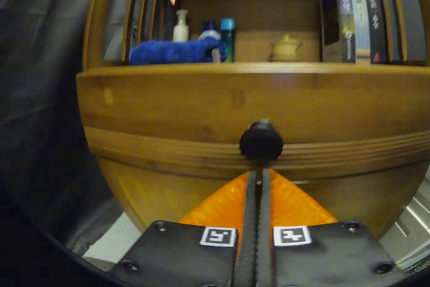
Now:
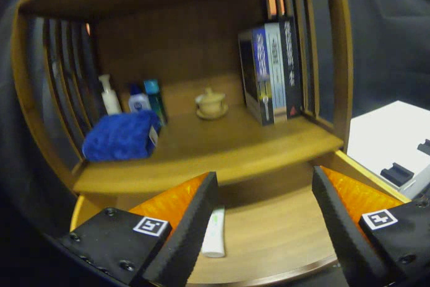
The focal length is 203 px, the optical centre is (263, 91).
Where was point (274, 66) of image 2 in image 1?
[357, 5]
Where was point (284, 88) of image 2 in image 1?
[368, 29]
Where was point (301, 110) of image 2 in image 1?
[386, 59]
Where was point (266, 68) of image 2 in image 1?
[349, 4]
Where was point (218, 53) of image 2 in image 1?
[300, 10]
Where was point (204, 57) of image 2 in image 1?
[286, 11]
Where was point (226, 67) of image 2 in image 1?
[305, 24]
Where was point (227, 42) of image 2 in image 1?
[309, 0]
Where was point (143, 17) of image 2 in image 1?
out of view
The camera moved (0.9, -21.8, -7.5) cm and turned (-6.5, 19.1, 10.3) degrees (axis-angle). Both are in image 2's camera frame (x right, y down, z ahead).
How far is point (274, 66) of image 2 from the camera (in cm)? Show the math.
Same point in image 1: (357, 5)
Lens distortion: too large to triangulate
Depth ≈ 45.4 cm
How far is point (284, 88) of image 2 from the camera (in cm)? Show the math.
Same point in image 1: (368, 29)
Lens distortion: too large to triangulate
Depth ≈ 47.4 cm
